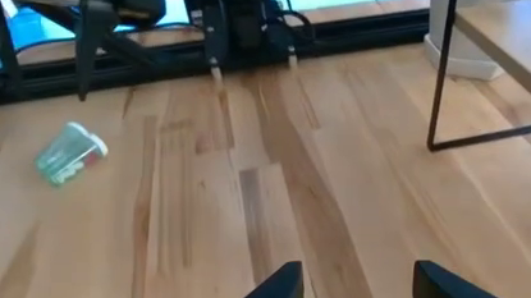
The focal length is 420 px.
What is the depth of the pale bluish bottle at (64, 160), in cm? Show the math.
True size ≈ 6.5 cm
Endpoints: (47, 178), (92, 133)
Size in pixels = √((92 − 47)² + (178 − 133)²) = 64 px
Depth = focal length × true size ÷ size in pixels = 420 × 6.5 ÷ 64 = 42.7 cm
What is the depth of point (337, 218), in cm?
38.0
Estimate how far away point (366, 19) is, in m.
0.639
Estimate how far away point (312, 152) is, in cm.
44.7
